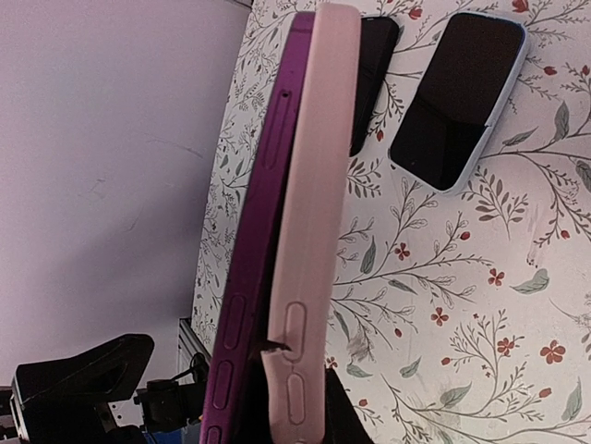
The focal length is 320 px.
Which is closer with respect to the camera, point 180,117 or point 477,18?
point 477,18

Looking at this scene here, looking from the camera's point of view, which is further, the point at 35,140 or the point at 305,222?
the point at 35,140

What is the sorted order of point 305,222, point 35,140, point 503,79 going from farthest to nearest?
point 35,140 → point 503,79 → point 305,222

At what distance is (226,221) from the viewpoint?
506 mm

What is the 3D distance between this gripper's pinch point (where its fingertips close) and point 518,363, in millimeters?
171

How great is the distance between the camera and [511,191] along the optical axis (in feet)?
0.596

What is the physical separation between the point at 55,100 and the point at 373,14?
20.80 inches

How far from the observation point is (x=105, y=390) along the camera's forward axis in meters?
0.122

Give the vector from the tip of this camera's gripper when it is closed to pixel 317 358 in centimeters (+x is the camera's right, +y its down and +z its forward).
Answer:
(0.3, -2.5, -3.4)

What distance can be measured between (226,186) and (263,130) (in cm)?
46.3

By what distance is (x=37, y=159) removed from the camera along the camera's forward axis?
0.422 metres

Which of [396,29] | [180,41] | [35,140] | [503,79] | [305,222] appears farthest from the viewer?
[180,41]

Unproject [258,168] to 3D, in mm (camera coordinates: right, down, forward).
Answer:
(-8, -11, 66)

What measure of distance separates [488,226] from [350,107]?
181 millimetres

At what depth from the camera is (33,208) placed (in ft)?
1.428

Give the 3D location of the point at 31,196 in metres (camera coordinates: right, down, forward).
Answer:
(-0.480, -0.043, 0.429)

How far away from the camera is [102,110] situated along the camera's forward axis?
0.478m

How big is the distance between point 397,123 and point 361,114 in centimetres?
3.7

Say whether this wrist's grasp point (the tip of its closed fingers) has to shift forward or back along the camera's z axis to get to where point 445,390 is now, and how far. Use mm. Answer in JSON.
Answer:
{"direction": "forward", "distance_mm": 109}

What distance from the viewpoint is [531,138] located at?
169 mm

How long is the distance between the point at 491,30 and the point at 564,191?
13.0 centimetres

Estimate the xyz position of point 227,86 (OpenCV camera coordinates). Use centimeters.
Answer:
(-14.7, -28.3, 61.7)

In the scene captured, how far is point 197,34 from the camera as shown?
544 millimetres

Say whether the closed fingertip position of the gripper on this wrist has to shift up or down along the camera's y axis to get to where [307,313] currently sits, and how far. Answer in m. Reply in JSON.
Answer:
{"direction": "up", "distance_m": 0.034}

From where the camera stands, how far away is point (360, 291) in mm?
283

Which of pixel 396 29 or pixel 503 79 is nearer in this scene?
pixel 503 79

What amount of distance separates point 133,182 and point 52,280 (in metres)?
0.261
